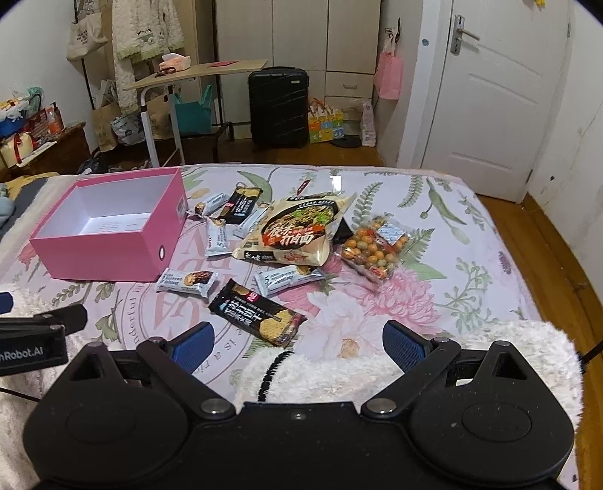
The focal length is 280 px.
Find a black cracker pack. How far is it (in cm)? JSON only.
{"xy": [256, 313], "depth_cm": 37.8}
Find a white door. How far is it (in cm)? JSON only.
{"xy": [497, 94], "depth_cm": 100.1}
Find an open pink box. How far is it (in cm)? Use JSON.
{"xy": [101, 256], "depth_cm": 38.3}
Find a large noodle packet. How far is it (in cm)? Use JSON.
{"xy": [297, 230], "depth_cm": 42.2}
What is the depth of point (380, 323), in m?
0.381
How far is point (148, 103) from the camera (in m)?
1.314
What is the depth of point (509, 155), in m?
1.237
